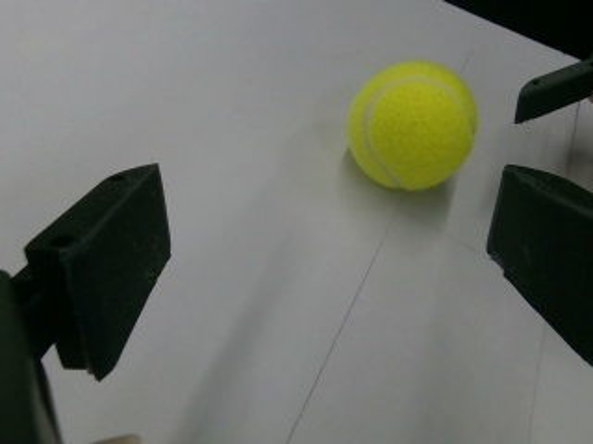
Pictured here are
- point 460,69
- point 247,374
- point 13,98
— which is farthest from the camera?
point 460,69

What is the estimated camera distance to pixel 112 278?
7.5 cm

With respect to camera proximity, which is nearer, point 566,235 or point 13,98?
point 566,235

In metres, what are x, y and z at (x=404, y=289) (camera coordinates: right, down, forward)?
(0.054, 0.033, 0.198)

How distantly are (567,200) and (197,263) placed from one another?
5.87 inches

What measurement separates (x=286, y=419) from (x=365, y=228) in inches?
4.02

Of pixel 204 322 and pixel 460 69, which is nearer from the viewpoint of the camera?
pixel 204 322

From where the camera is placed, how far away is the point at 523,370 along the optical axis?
186mm

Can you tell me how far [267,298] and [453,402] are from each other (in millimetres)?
92

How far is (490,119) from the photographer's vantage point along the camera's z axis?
0.946 ft

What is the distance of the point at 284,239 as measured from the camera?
0.20 meters

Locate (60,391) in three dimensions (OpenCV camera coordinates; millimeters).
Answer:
(-87, 62, 148)

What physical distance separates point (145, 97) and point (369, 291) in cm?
17.0

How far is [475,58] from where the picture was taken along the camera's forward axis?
1.087 ft

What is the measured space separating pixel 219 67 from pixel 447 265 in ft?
0.62

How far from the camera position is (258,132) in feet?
0.78

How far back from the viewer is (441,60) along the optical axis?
12.56 inches

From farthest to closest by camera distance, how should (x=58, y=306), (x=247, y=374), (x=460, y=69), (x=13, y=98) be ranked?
(x=460, y=69) → (x=13, y=98) → (x=247, y=374) → (x=58, y=306)

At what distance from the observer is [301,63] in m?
0.28

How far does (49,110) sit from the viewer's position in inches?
8.61

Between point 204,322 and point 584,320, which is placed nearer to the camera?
point 584,320

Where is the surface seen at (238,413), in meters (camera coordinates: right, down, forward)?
(-0.022, 0.074, 0.154)
